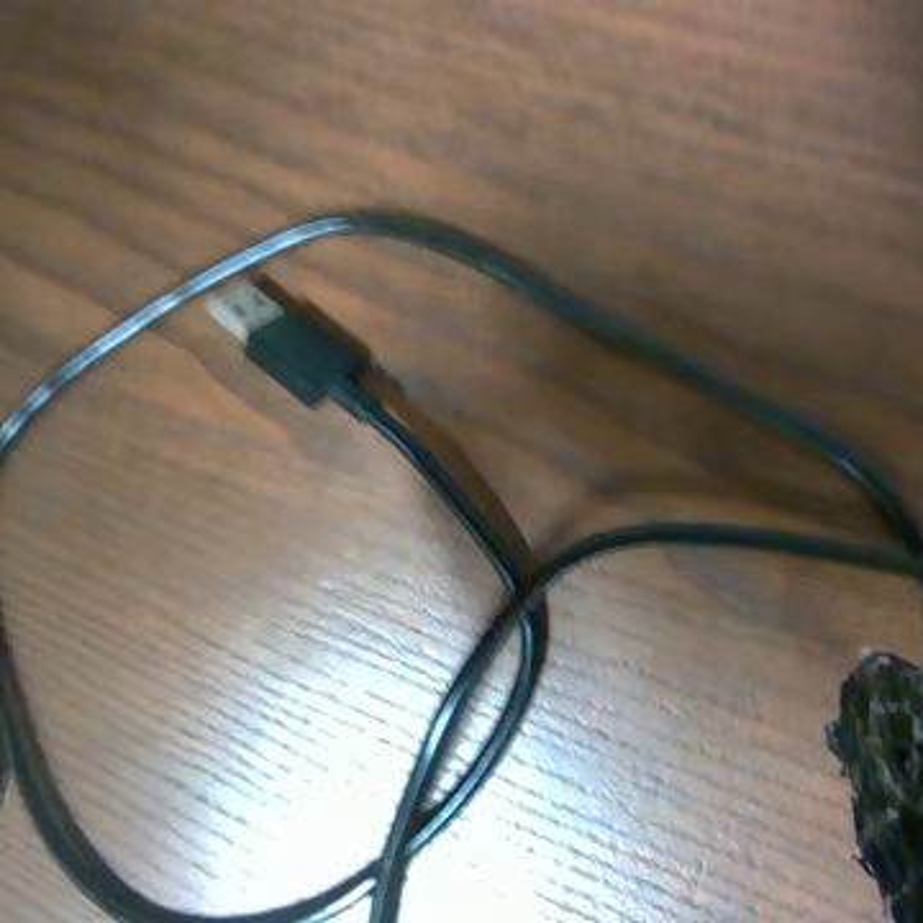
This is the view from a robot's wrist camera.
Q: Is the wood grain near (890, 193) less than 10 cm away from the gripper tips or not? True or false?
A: false
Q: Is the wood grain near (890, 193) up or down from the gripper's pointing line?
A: up
